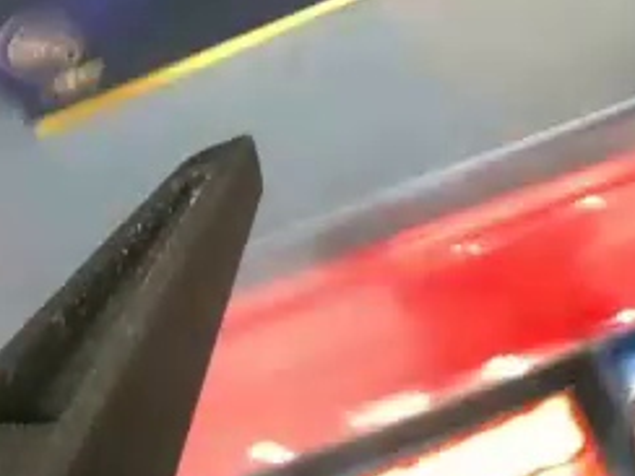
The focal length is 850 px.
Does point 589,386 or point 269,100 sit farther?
point 589,386

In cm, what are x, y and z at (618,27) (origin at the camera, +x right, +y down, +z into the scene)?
(6.7, -4.8, 18.4)

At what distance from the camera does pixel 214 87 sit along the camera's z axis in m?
0.221

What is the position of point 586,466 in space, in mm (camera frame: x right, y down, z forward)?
(151, 131, 467)

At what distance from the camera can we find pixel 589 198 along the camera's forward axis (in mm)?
171

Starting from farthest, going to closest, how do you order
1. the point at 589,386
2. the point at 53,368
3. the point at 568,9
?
the point at 589,386 > the point at 568,9 > the point at 53,368

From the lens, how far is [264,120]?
209mm

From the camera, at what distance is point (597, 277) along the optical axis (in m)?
0.180

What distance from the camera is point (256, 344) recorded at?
19.0 centimetres

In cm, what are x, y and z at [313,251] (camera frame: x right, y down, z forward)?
(0.0, 0.3, 18.9)

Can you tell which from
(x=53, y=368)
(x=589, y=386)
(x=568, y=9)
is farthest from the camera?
(x=589, y=386)

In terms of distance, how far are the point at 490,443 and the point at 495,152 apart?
0.326 metres

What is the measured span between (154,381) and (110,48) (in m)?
0.135

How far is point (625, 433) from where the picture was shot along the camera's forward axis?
500 millimetres

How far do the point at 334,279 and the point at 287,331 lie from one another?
1.5cm

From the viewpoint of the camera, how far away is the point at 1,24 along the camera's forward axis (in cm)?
20.7

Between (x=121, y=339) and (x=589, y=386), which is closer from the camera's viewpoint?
(x=121, y=339)

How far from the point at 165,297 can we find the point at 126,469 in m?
0.019

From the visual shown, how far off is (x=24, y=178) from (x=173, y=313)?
0.466 ft

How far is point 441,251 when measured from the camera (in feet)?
0.586

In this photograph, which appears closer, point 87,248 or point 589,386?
point 87,248

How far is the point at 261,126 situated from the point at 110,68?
0.134 feet

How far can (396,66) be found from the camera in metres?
0.202
